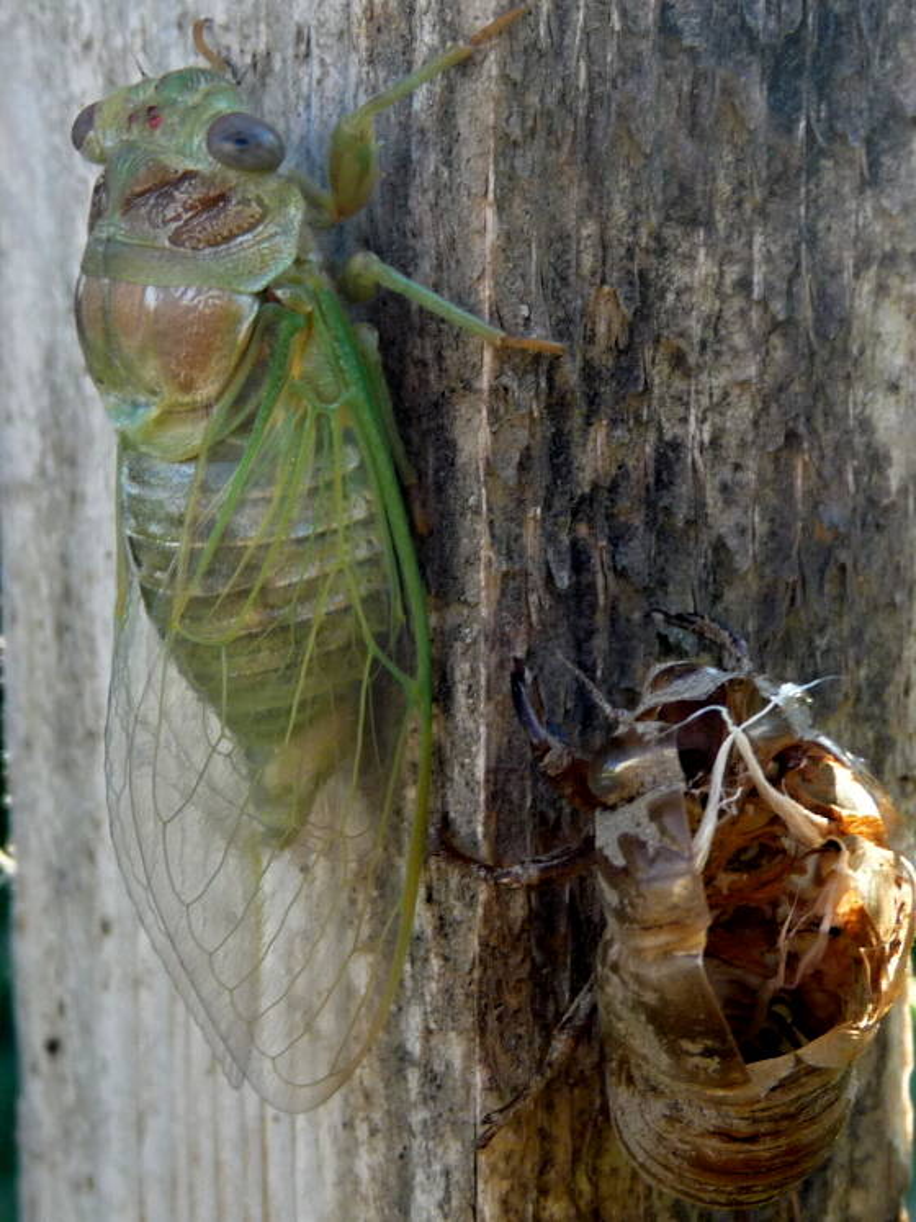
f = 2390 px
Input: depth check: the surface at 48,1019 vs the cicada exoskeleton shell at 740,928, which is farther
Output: The surface at 48,1019
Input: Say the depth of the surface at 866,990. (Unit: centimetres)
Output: 11.2 cm
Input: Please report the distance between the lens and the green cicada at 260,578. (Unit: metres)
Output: 0.121 m
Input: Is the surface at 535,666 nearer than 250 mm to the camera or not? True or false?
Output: True
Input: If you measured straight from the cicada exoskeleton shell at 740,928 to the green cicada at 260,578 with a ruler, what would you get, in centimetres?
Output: 3.0 cm
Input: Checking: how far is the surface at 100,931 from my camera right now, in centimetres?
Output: 14.1 cm
